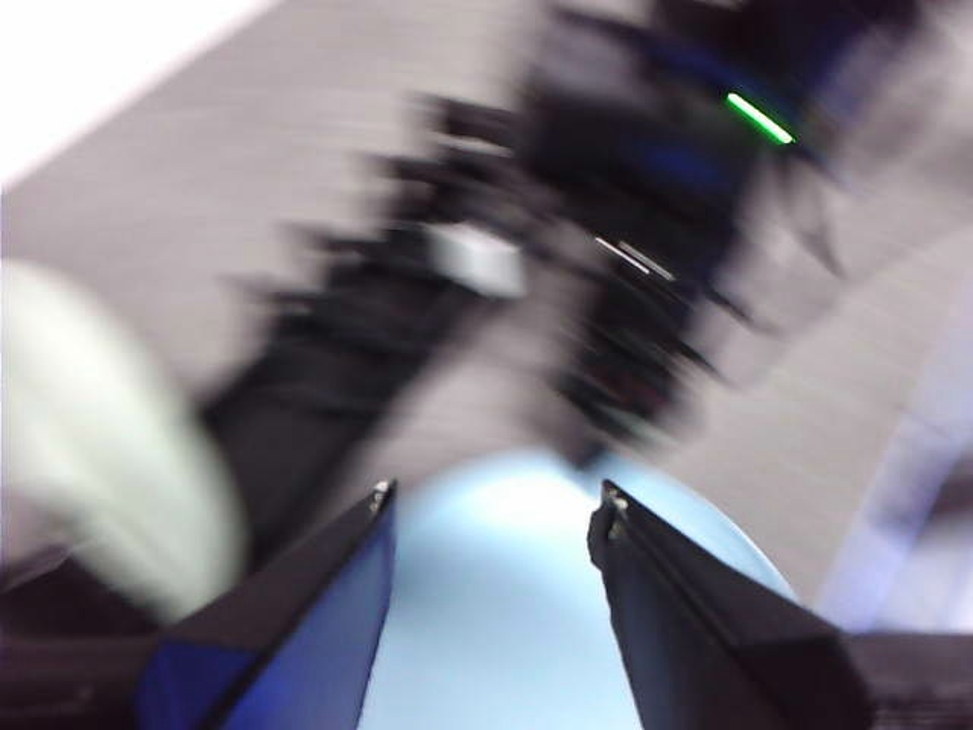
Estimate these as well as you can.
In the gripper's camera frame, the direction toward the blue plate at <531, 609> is down.
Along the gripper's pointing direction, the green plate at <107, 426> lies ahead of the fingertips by 19.6cm.
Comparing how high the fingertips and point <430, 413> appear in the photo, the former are lower.
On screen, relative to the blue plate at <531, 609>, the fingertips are higher.
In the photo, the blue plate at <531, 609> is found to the right of the gripper.
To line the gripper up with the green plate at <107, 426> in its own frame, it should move 18.8cm left and 7.3cm down.
